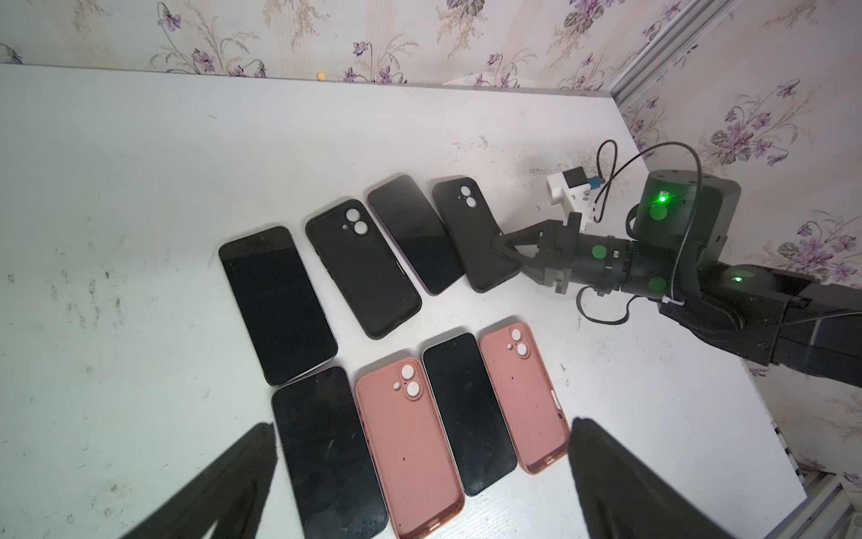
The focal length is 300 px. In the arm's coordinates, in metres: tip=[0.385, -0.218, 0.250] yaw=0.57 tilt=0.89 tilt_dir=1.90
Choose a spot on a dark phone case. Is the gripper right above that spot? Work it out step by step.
Dark phone case: pixel (360, 262)
Where the gripper would land: (358, 410)
Gap right in the picture: about -0.010 m
Gap up in the picture: about 0.148 m
Picture right, in the arm's axes = (cos(yaw), sin(yaw)) = (cos(0.57), sin(0.57)) = (0.842, 0.540)
Picture up, in the arm's axes = (-sin(yaw), cos(yaw)) = (-0.540, 0.842)
Move = gap right * picture right + gap up * picture up = -0.010 * (0.842, 0.540) + 0.148 * (-0.540, 0.842) = (-0.088, 0.119) m
Target = tip + move = (0.385, -0.218) + (-0.088, 0.119) = (0.297, -0.099) m
Length of the move = sqrt((-0.088)^2 + 0.119^2) = 0.148 m
Lined up (within 0.02 m)? 0.148 >= 0.02, so no
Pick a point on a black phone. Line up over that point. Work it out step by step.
Black phone: pixel (324, 446)
Where the gripper would land: (358, 410)
Gap right in the picture: about -0.029 m
Gap up in the picture: about -0.029 m
Picture right, in the arm's axes = (cos(yaw), sin(yaw)) = (cos(0.57), sin(0.57)) = (0.842, 0.540)
Picture up, in the arm's axes = (-sin(yaw), cos(yaw)) = (-0.540, 0.842)
Move = gap right * picture right + gap up * picture up = -0.029 * (0.842, 0.540) + (-0.029) * (-0.540, 0.842) = (-0.009, -0.040) m
Target = tip + move = (0.385, -0.218) + (-0.009, -0.040) = (0.376, -0.258) m
Length of the move = sqrt((-0.009)^2 + (-0.040)^2) = 0.041 m
Lined up before moving (within 0.02 m)? 0.041 >= 0.02, so no
